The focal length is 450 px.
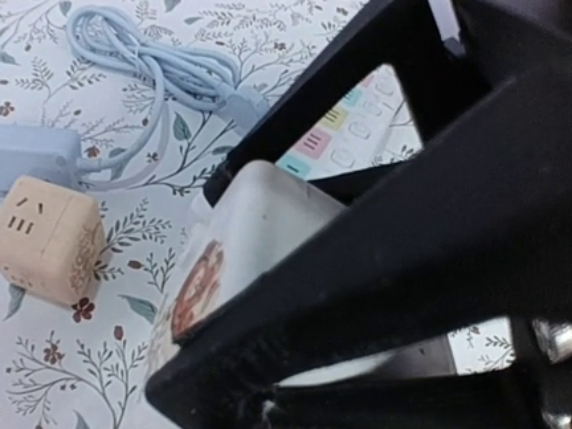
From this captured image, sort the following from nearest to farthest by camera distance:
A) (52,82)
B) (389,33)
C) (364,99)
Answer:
(389,33) → (52,82) → (364,99)

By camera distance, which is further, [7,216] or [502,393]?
[7,216]

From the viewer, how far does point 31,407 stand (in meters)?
0.232

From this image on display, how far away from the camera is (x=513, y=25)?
56mm

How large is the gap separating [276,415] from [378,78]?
0.450 m

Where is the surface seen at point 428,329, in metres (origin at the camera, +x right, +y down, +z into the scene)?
(0.014, 0.011, 0.041)

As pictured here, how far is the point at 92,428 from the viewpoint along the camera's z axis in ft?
0.775

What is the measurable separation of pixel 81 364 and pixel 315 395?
238mm

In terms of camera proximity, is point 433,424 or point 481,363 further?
point 481,363

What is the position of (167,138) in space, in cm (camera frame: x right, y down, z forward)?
(-9.8, -6.3, 36.0)

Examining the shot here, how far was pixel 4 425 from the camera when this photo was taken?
221mm

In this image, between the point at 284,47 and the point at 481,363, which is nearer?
the point at 481,363

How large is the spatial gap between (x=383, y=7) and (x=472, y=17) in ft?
0.080

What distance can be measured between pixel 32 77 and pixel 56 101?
0.146 ft

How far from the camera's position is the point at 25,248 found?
0.227 meters

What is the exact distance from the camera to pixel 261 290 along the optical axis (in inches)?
2.12

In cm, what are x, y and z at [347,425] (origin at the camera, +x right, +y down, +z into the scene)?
(0.9, 3.3, 6.5)

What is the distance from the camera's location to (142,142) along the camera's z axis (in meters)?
0.308

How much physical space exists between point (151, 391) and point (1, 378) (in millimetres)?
243

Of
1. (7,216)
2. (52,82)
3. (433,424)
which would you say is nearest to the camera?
(433,424)

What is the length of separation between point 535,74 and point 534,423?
0.166ft

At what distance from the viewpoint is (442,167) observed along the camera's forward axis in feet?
0.135

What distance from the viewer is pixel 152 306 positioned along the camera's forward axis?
28.6 centimetres
